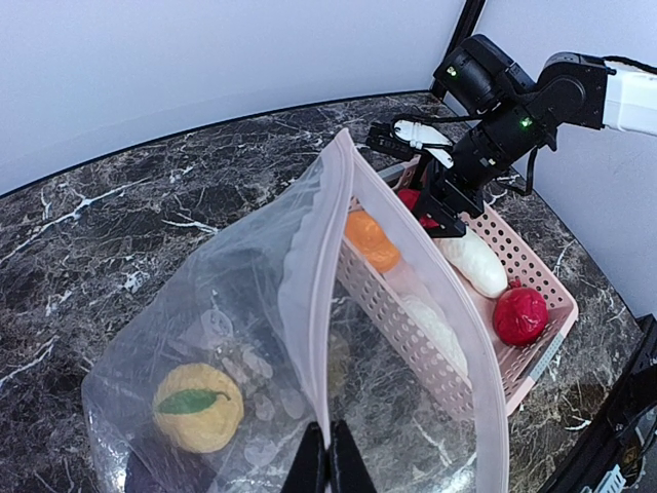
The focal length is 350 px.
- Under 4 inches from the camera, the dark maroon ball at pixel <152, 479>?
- No.
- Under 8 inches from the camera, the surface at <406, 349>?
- No.
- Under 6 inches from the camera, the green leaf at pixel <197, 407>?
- No.
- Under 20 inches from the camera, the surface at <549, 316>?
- Yes.
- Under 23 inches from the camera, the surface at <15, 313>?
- Yes.
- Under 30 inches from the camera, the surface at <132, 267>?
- Yes.
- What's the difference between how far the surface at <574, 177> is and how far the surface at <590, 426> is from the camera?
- 9.4 inches.
